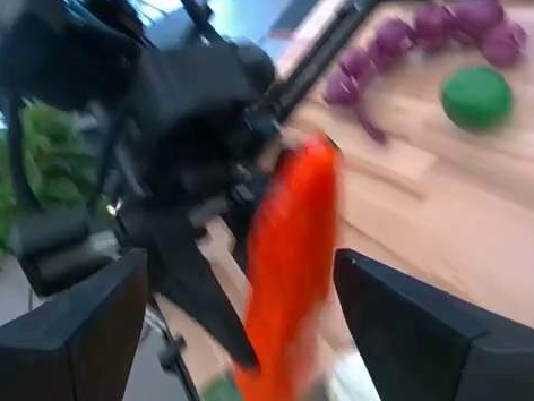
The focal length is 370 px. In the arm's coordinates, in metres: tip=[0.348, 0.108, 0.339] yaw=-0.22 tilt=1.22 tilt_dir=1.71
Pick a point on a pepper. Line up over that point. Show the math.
Pepper: at (293, 265)
Where the gripper would land: below the picture
Error right in the picture: about -0.003 m
Error up in the picture: about 0.014 m
Picture right, in the arm's axes = (cos(yaw), sin(yaw)) = (cos(-0.22), sin(-0.22)) = (0.976, -0.218)
Picture up, in the arm's axes = (-sin(yaw), cos(yaw)) = (0.218, 0.976)
Move = error right * picture right + error up * picture up = -0.003 * (0.976, -0.218) + 0.014 * (0.218, 0.976) = (0.000, 0.014) m
Goal = tip + move = (0.348, 0.108) + (0.000, 0.014) = (0.348, 0.122) m
Length of the move = sqrt(0.000^2 + 0.014^2) = 0.014 m
Lined up before the move (within 0.02 m)? 0.014 < 0.02, so yes
